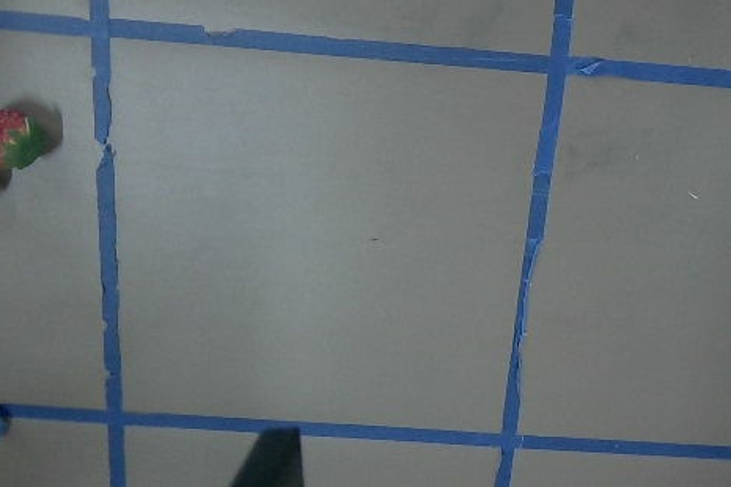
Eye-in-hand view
lateral gap from the gripper to the strawberry at (10, 140) (mm; positive means left): +246
the strawberry at (10, 140) approach-axis distance ahead of gripper (mm): 215
Image-frame vertical shift to point the fingers at the strawberry at (10, 140): up
